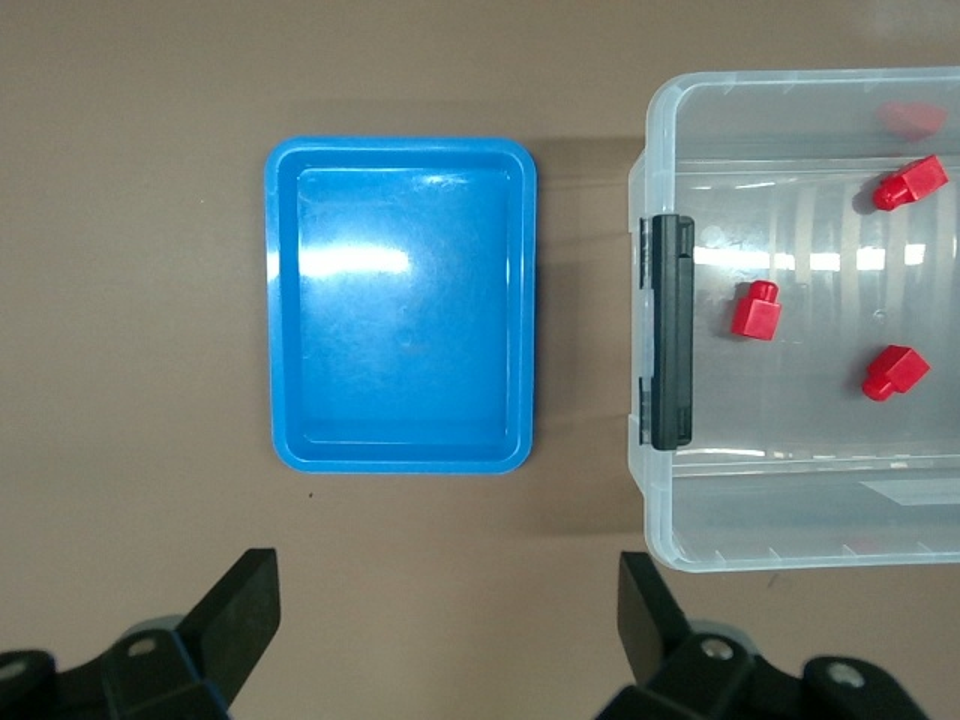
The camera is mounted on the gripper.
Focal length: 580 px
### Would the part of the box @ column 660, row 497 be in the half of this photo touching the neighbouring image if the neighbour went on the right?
yes

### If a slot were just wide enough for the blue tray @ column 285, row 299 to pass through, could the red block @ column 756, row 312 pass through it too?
yes

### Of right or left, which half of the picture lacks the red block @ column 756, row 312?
left

